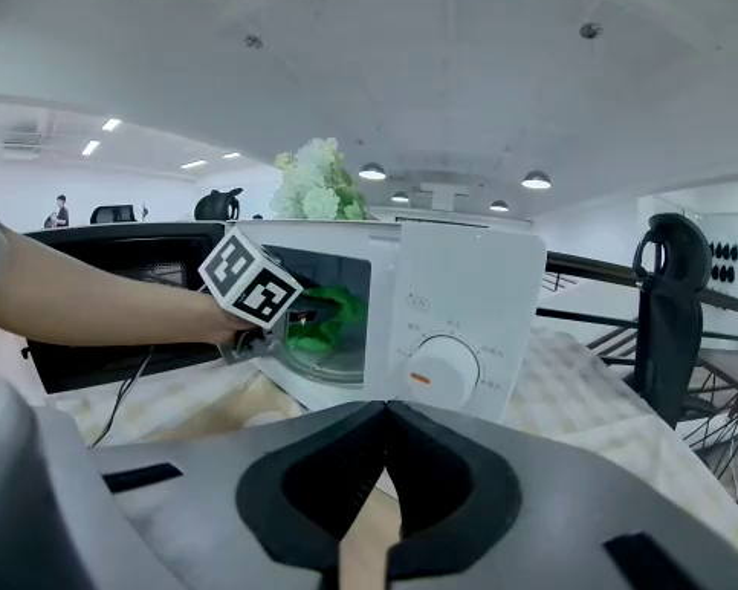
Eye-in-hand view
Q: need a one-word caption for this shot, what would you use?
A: Kitchenware
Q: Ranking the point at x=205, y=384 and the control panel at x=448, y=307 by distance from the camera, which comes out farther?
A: point at x=205, y=384
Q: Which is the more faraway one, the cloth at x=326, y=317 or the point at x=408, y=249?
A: cloth at x=326, y=317
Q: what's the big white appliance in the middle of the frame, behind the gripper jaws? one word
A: Microwave
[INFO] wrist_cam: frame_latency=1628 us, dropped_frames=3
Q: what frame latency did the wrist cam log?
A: The wrist cam logged a frame latency of 1628 us.
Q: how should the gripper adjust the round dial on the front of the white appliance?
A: Grip it lightly around the rim and twist it slowly without pushing hard on the panel.
